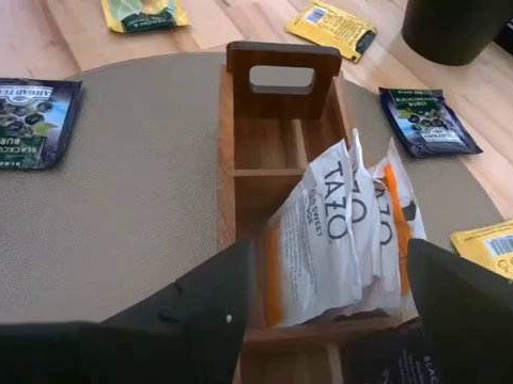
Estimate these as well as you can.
[request] A stop to keep the dark packet at (18, 110) from being dragged toward the gripper should go on which side of the dark packet at (18, 110), right or left, in the camera's view?
[reply] Right.
[request] If the dark packet at (18, 110) must end up exactly halfway across the photo, which way does it travel, left or right?
[reply] Right.
